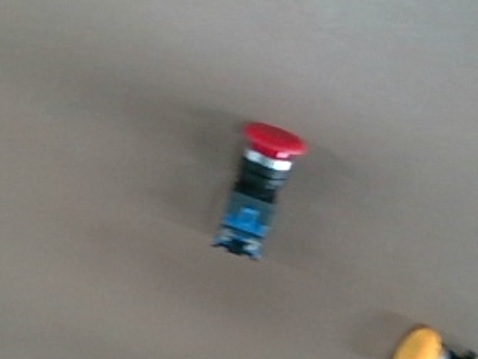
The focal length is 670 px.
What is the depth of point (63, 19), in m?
0.421
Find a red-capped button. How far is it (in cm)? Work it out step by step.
Location: (276, 143)
Edges: (245, 133), (304, 153)
Apparent span = sqrt((304 - 245)^2 + (153 - 133)^2) = 62 px
Physical span: about 3.7 cm
Distance = focal length * physical span / apparent span = 670 * 3.7 / 62 = 40.0 cm
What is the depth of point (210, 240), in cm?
44.5
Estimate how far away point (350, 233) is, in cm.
43.5
